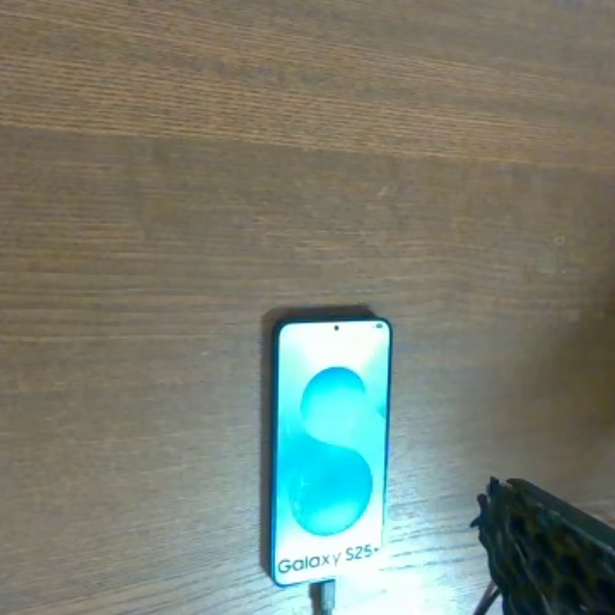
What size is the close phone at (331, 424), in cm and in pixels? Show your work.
True span ≈ 15.6 cm
Edge pixels: (330, 577), (333, 320)
Span in the image = √((333 − 330)² + (577 − 320)²) = 257 px
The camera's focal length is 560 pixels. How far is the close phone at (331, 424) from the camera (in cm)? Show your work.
Depth = focal length × true span ÷ span in the image = 560 × 15.6 ÷ 257 = 34.0 cm
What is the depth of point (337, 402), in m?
0.33
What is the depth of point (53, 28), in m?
0.27
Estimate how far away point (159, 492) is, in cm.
30.3
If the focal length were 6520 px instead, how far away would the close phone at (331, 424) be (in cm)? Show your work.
Depth = focal length × true span ÷ span in the image = 6520 × 15.6 ÷ 257 = 395.8 cm
